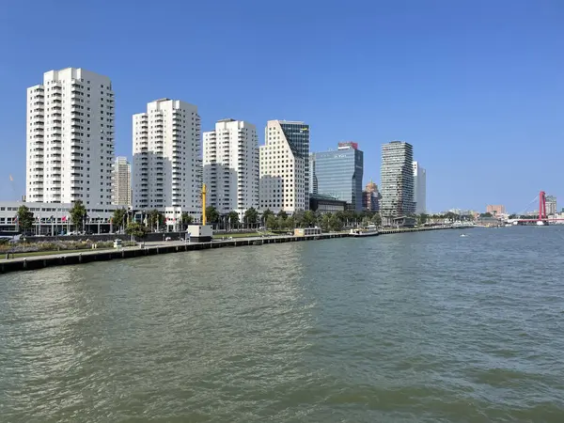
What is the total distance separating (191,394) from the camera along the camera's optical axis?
51.0ft

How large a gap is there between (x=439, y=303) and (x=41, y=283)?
3759 centimetres

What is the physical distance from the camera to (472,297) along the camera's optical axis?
3456 centimetres

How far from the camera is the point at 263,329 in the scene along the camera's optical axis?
80.2 feet

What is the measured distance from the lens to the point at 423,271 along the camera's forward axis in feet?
174

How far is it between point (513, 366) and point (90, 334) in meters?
21.6

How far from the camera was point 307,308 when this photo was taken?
1183 inches

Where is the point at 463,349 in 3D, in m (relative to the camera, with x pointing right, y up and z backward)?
(9.07, -6.87, -20.88)

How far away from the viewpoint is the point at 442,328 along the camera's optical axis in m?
24.7

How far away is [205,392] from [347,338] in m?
9.37

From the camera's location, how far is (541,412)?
47.8 feet

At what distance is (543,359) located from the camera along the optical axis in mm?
19531

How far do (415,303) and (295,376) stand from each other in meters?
17.6

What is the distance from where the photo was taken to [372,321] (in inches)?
1030

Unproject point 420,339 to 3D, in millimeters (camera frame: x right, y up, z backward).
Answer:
(7414, -6861, -22391)

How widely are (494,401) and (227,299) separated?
2176cm

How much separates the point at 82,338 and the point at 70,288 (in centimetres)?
1878

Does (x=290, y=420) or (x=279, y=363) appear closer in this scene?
(x=290, y=420)

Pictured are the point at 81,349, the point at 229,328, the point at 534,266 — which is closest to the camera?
the point at 81,349

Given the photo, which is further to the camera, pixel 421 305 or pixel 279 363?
pixel 421 305

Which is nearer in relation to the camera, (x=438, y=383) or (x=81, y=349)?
(x=438, y=383)

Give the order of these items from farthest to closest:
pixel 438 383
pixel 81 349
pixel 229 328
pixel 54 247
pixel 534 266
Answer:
pixel 54 247, pixel 534 266, pixel 229 328, pixel 81 349, pixel 438 383

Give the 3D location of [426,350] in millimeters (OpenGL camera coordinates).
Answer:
(7118, -6840, -20656)
